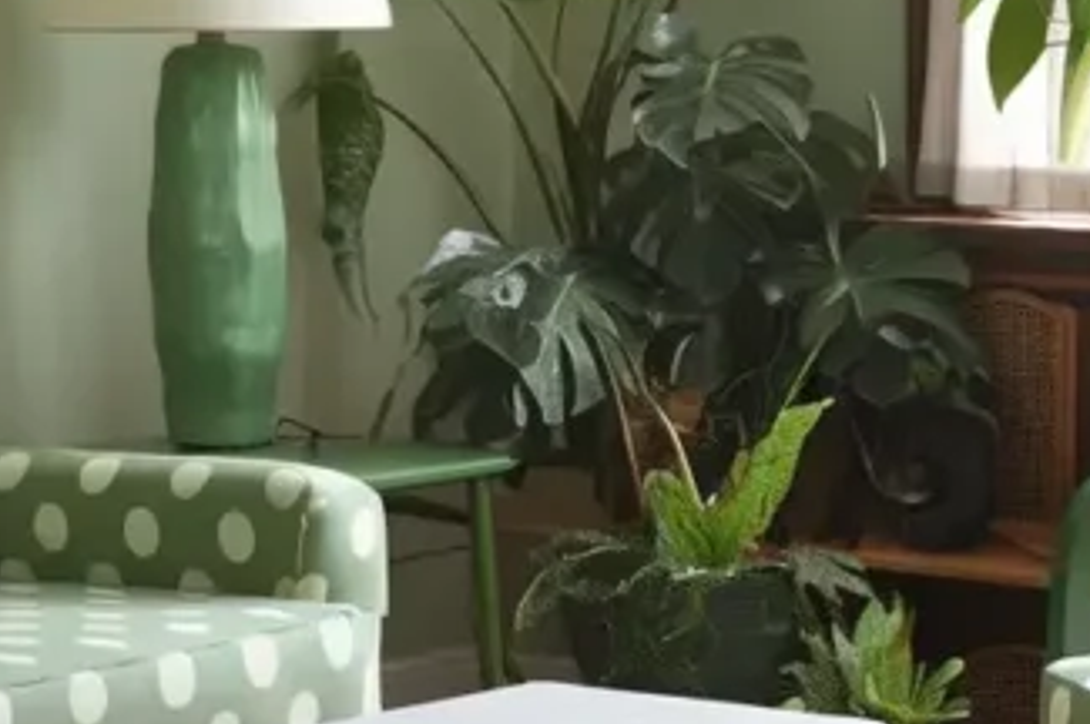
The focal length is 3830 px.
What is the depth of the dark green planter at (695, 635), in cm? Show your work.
Endpoints: (568, 655), (799, 633)
Physical span ≈ 29.9 cm
Span in pixels = sqrt((799 - 568)^2 + (655 - 633)^2) = 232 px
Depth = focal length * physical span / span in pixels = 3830 * 29.9 / 232 = 493.6 cm
